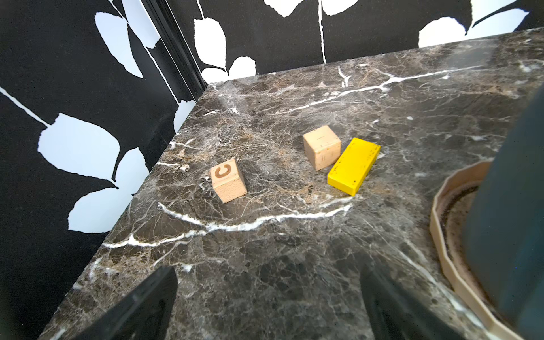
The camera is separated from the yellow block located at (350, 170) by 18.4 centimetres.
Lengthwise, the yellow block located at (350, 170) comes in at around 5.8 centimetres.
